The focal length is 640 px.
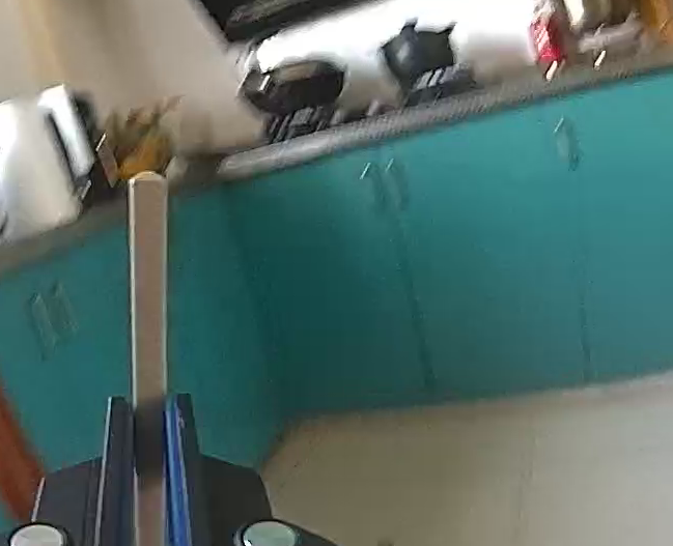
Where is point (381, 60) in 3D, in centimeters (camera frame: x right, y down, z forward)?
(14.8, -59.5, 175.3)

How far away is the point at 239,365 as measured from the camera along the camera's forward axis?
1580 mm

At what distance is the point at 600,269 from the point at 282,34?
122.2 centimetres

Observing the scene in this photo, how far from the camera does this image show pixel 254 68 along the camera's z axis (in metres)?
1.594

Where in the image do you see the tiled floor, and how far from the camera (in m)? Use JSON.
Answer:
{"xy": [557, 495], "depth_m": 1.237}

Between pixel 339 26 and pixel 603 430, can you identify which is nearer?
pixel 603 430

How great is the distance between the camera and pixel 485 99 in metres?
1.407

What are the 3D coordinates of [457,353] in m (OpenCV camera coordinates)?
(0.317, 0.203, 1.612)

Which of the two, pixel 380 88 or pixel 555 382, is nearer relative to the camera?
pixel 555 382

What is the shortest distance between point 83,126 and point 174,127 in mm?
978

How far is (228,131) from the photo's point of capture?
2.130 metres

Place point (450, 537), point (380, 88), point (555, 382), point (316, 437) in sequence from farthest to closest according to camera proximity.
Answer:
point (380, 88), point (316, 437), point (555, 382), point (450, 537)

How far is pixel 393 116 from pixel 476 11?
2.028ft

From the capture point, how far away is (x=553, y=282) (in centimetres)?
149.1

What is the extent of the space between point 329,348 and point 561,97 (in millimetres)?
871

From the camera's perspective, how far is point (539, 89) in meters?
1.365

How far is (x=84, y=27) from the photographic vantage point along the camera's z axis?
1934 millimetres

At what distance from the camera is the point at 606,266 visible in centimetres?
144.3

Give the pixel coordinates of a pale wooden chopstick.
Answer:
(147, 298)
